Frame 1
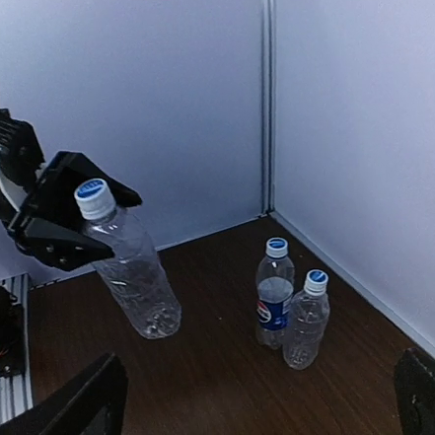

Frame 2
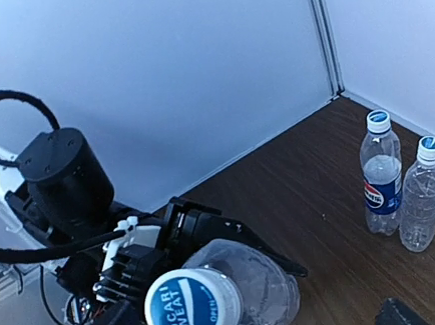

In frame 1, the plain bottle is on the left.
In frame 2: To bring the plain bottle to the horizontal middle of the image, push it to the left.
